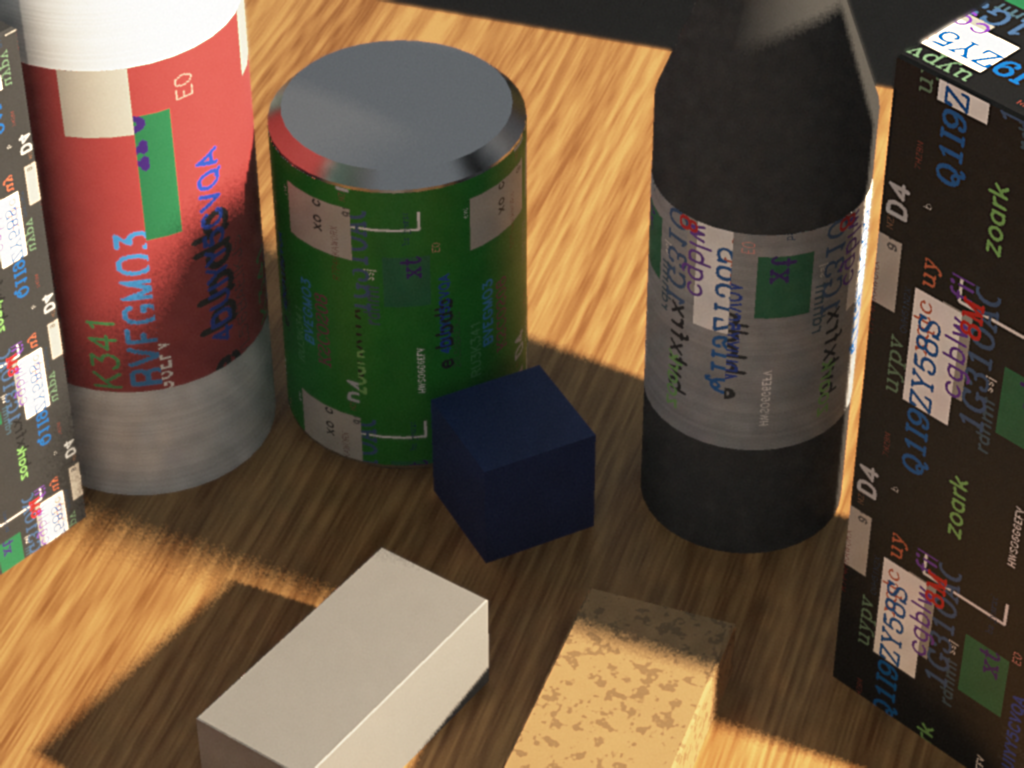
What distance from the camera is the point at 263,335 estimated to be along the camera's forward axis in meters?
0.801

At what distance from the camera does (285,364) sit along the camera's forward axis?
0.818 m

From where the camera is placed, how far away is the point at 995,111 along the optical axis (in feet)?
1.960

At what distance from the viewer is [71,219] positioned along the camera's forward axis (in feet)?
2.420

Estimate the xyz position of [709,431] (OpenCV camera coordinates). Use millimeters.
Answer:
(55, 13, 755)

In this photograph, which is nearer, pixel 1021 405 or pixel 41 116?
pixel 1021 405

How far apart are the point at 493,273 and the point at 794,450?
10.0 cm

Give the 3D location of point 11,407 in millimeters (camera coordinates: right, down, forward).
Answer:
(-139, 7, 746)

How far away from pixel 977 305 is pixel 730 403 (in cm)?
12.7

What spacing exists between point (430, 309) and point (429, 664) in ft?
0.369

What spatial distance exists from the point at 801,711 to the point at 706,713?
0.102 feet

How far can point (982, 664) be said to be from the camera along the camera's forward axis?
691 millimetres

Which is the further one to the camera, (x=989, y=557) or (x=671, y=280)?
(x=671, y=280)

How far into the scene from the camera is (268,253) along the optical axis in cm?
89.3

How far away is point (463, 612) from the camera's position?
0.718 meters

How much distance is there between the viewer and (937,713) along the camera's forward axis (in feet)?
2.343

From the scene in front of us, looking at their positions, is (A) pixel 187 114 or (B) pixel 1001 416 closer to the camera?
(B) pixel 1001 416
